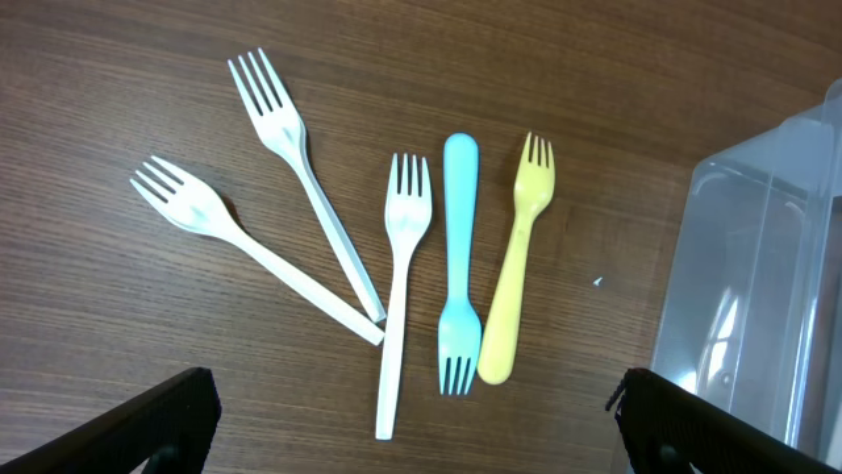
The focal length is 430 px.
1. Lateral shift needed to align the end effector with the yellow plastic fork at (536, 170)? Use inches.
2.8 right
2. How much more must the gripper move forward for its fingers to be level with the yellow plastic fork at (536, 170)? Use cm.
18.8
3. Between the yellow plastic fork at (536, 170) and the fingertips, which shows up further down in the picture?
the fingertips
